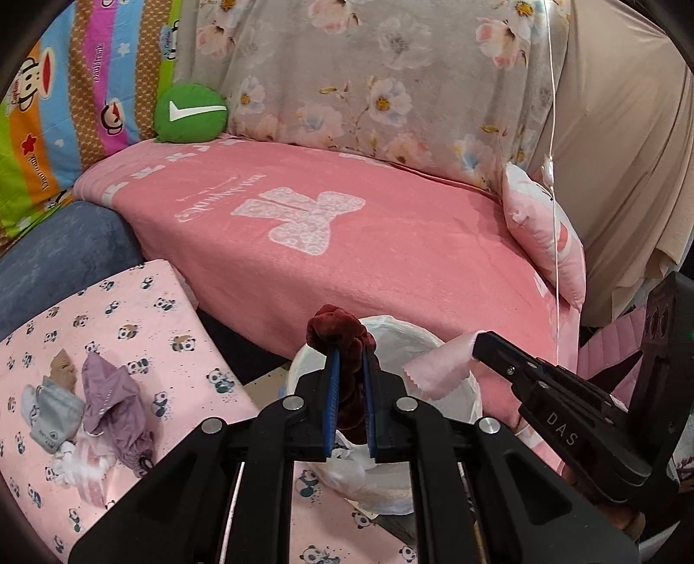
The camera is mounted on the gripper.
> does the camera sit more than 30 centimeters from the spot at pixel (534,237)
yes
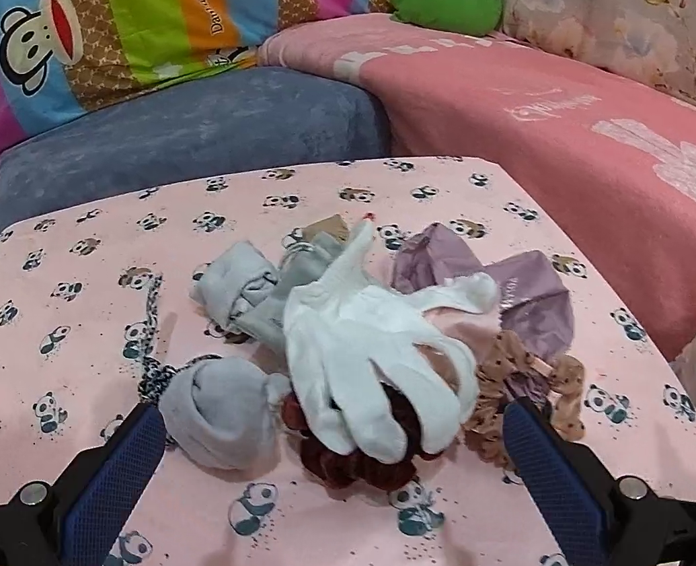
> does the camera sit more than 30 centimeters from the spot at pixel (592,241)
yes
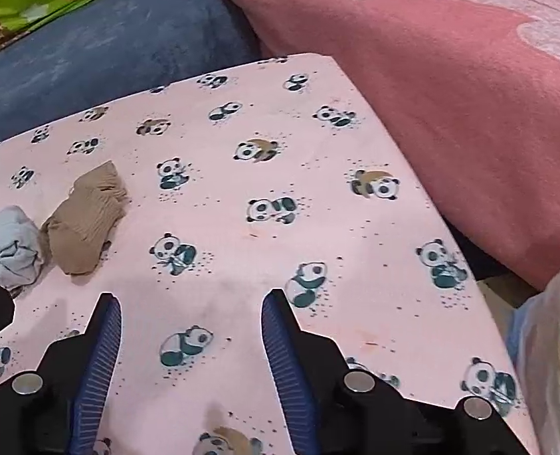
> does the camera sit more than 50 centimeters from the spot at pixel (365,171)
no
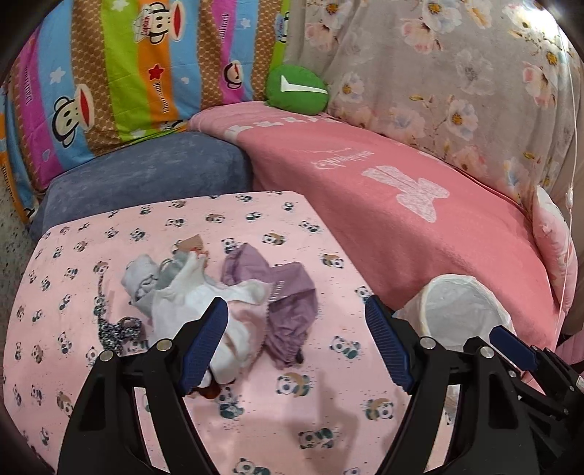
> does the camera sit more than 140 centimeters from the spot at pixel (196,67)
no
